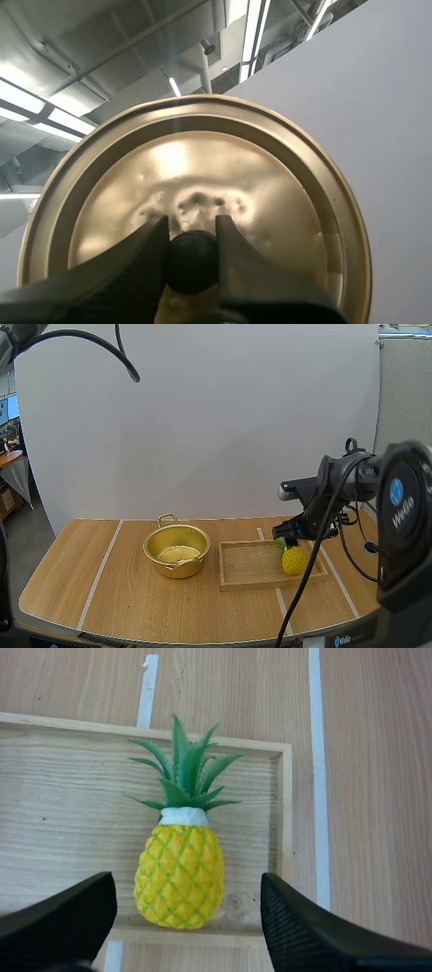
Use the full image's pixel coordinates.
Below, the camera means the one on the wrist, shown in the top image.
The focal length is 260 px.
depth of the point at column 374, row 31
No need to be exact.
39 cm
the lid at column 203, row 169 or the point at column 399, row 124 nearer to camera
The lid at column 203, row 169
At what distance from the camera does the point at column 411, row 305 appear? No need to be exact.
28 cm
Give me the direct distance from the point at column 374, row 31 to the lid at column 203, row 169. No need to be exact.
39 cm
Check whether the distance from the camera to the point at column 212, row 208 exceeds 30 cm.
No
